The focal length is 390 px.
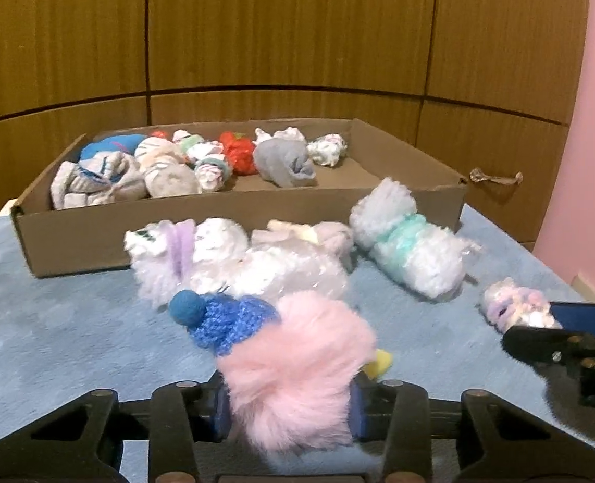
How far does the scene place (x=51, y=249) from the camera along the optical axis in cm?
22.0

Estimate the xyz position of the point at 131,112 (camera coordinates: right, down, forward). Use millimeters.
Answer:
(-184, -149, 391)

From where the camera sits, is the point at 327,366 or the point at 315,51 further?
the point at 315,51

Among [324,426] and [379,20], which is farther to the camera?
[379,20]

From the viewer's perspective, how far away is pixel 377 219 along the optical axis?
231 millimetres

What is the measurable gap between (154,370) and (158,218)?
3.88 inches

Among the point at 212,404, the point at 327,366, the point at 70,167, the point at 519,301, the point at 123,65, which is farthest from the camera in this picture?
the point at 123,65

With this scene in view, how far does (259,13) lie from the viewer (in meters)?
0.369

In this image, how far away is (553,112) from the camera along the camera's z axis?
0.503 meters

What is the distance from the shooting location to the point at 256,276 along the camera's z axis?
0.619ft

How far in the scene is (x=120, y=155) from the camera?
0.290 metres

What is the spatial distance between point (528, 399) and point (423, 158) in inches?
8.47

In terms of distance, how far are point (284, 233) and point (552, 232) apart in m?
0.609

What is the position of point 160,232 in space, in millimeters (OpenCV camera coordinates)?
(-74, -6, 201)

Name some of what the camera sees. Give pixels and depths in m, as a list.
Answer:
- blue knitted hat [226,321]: 0.152 m
- fluffy pink toy [294,368]: 0.130 m
- cardboard box [210,207]: 0.235 m

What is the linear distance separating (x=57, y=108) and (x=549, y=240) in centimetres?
79.5

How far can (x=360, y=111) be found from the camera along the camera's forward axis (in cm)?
45.3

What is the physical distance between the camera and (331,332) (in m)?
0.143
